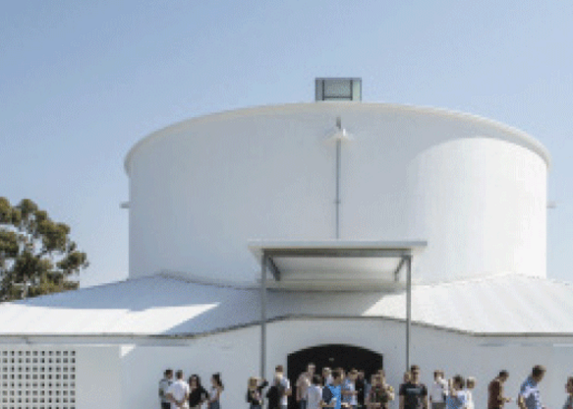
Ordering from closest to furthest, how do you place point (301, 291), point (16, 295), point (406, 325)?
point (406, 325) < point (301, 291) < point (16, 295)

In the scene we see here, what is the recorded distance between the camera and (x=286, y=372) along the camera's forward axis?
72.9 feet

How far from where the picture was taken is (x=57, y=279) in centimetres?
5561

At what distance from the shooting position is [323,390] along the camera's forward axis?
1547 cm

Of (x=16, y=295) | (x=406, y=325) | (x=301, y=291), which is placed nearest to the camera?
(x=406, y=325)

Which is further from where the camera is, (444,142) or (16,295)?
(16,295)

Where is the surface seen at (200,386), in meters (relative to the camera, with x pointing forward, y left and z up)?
(19.98, 1.84, -3.92)

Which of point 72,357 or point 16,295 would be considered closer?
point 72,357

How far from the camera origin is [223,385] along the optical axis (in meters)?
21.2

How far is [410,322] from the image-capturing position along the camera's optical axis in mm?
20996

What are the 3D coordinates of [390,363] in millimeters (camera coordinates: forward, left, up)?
(21744, -2429, -3702)

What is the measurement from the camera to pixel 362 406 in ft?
63.8

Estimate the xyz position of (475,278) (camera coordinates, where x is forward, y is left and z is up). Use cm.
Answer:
(2764, -556, -219)

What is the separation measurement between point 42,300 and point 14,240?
98.9ft

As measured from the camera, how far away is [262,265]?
64.3ft

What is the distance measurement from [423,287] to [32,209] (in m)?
35.1

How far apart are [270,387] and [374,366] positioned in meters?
4.29

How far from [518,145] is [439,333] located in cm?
1023

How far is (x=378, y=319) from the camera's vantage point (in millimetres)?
21906

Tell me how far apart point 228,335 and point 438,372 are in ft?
17.4

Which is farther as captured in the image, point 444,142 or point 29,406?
point 444,142

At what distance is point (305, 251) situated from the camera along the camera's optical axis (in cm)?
1961

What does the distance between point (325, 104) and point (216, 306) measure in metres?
6.73
